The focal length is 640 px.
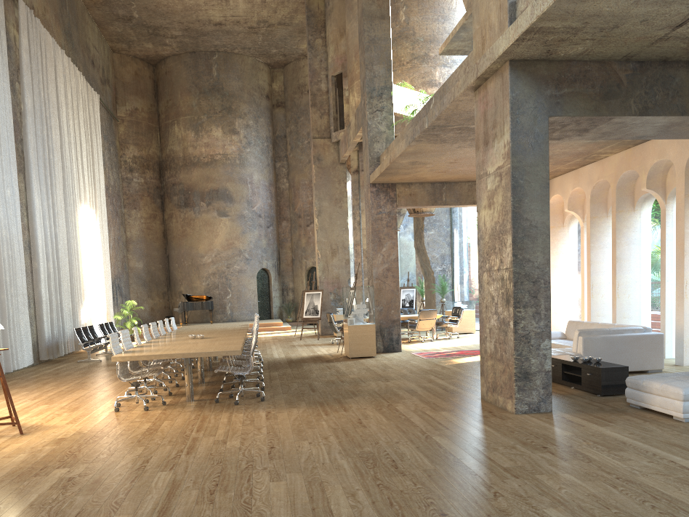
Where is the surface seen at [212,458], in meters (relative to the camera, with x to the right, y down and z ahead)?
(-1.19, 1.80, 5.59)

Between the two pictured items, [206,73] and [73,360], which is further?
[206,73]

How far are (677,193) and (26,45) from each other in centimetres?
1477

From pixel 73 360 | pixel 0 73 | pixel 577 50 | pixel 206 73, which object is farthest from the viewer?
pixel 206 73

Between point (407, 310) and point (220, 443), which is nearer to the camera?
point (220, 443)

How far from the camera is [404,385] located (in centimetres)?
947

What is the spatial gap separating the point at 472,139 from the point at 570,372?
4.24 m

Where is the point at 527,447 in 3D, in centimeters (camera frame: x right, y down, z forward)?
(163, 168, 552)

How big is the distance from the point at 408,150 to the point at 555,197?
17.4 feet

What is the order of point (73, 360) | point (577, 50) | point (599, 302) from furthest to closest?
point (73, 360) → point (599, 302) → point (577, 50)

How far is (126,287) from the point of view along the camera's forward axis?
26.4 m

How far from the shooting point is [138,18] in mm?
24559

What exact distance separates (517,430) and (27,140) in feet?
46.1

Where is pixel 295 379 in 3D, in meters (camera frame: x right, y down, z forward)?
(-0.83, 2.04, 10.62)

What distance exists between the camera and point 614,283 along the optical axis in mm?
12481

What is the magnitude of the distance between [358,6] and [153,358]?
34.8ft

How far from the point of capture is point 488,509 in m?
3.98

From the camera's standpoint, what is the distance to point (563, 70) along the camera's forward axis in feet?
23.9

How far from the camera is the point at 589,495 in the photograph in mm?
4168

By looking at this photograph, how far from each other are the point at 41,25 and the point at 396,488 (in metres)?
17.3

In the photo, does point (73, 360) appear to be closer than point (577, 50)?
No

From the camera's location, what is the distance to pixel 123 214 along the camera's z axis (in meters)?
27.2

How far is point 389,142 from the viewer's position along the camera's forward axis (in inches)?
587
